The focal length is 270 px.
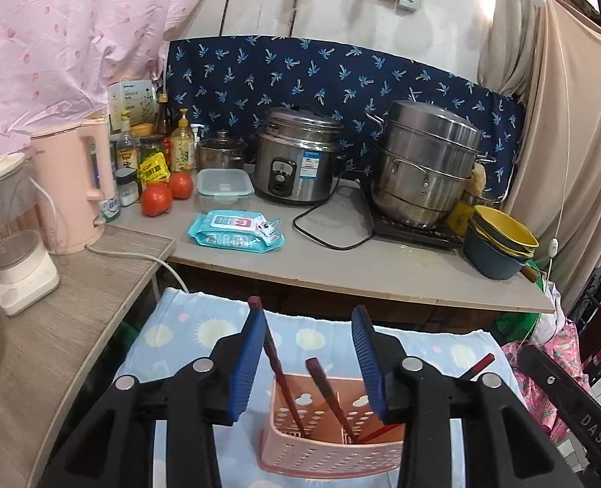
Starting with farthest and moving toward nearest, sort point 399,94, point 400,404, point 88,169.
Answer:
point 399,94 → point 88,169 → point 400,404

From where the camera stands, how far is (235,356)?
0.278ft

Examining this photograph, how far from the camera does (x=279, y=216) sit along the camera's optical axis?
71.6 centimetres

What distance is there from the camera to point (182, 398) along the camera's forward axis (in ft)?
0.202

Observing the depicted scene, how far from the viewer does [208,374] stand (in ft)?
0.237

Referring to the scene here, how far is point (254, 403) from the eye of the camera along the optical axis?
1.007ft

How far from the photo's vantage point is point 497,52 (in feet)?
2.238

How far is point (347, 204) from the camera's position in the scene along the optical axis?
2.833 feet

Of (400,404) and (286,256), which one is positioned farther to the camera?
(286,256)

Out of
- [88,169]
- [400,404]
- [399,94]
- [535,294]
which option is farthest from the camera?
[399,94]

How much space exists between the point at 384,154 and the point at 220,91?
656mm

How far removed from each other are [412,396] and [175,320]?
40.9cm

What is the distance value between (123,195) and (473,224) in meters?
0.966

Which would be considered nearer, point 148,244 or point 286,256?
point 148,244

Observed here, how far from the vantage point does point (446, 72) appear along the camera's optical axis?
746 millimetres

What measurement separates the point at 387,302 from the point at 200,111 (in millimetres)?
949

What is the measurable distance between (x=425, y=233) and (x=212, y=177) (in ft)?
1.984

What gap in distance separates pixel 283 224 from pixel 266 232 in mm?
100

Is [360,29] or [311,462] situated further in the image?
[360,29]

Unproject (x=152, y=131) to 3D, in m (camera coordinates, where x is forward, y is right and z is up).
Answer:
(0.780, -0.510, 0.382)

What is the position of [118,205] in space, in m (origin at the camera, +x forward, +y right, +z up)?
(0.580, -0.468, 0.096)

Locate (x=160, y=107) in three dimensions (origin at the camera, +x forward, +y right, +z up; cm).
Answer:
(75.2, -47.9, 46.0)

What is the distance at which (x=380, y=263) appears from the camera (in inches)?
23.91
